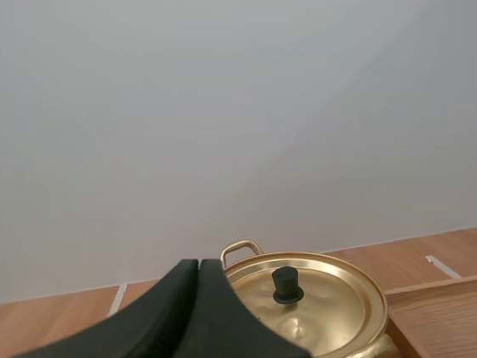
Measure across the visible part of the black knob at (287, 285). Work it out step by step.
Real span ≈ 3.2 cm
Edges: (286, 266), (289, 303)
Span in the image = √((289 − 286)² + (303 − 266)²) = 37 px
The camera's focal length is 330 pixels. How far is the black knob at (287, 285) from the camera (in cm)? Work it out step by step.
Depth = focal length × real span ÷ span in the image = 330 × 3.2 ÷ 37 = 28.5 cm
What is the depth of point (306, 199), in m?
0.49
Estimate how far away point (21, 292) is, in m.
0.50
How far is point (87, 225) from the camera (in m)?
0.48
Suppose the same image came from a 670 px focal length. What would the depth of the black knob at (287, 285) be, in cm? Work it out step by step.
Depth = focal length × real span ÷ span in the image = 670 × 3.2 ÷ 37 = 57.9 cm
